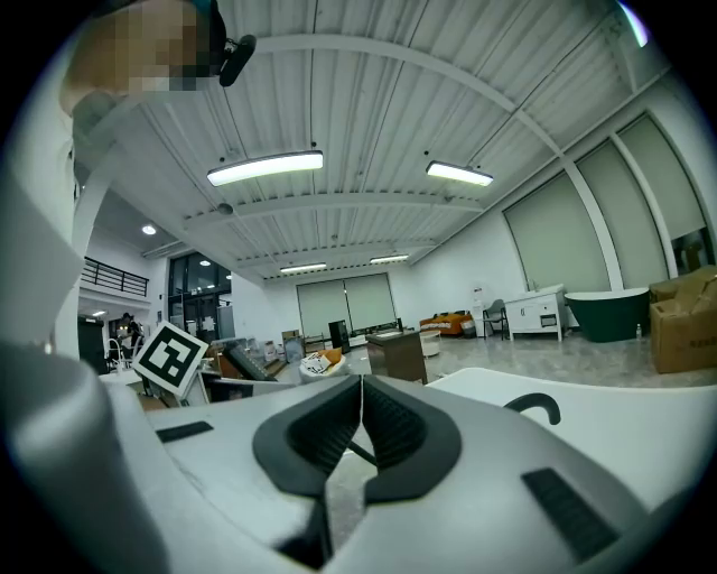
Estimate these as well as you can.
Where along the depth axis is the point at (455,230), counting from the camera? 394.7 centimeters
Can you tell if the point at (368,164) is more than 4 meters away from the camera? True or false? false
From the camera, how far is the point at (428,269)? 556.8 centimeters
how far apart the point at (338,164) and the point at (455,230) 343.2 centimeters
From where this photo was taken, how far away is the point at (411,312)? 625.8 centimeters
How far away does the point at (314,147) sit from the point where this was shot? 151.7 centimeters
